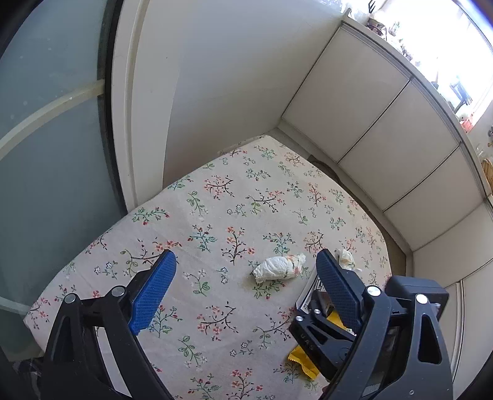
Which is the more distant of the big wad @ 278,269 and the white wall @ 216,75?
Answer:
the white wall
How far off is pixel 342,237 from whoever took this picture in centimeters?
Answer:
approx. 37 centimeters
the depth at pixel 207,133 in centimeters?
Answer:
approx. 54 centimeters
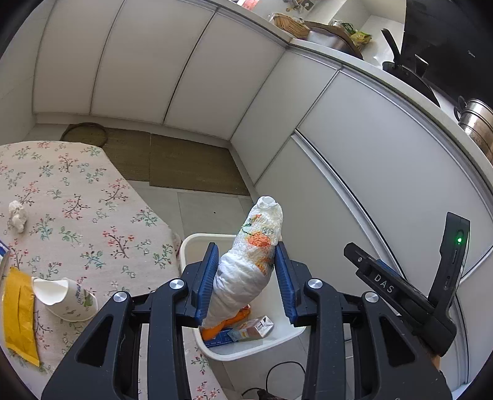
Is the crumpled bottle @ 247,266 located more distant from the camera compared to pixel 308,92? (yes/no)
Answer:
no
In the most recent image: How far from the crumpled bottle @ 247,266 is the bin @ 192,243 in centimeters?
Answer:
approx. 24 centimeters
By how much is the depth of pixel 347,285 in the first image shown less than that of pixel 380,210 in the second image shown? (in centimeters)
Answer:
34 centimeters
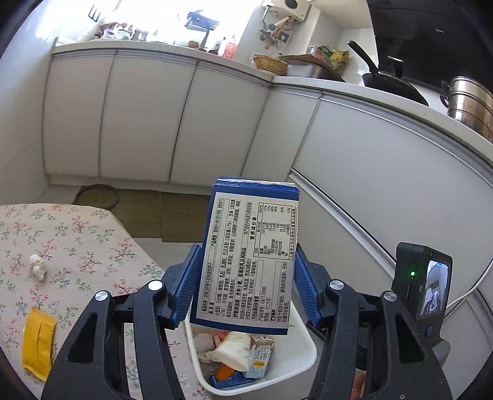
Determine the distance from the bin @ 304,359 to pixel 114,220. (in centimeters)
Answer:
approx. 52 centimeters
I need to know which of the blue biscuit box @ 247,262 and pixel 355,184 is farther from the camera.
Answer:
pixel 355,184
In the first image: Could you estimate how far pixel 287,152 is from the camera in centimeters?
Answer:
approx. 46 centimeters
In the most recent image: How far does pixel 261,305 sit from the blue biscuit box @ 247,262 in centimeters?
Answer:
approx. 3 centimeters
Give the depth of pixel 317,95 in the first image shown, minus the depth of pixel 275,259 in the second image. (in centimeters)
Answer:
69 centimeters
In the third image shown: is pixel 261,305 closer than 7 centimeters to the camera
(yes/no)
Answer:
no
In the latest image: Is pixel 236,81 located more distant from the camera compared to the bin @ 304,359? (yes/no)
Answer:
yes
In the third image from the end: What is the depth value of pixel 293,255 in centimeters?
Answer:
approx. 28 centimeters
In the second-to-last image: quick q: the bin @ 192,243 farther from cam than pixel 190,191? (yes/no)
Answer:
no
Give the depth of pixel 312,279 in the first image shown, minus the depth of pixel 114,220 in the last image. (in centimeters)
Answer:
-10 centimeters
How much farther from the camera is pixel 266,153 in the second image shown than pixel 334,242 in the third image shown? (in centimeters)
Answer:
28 centimeters
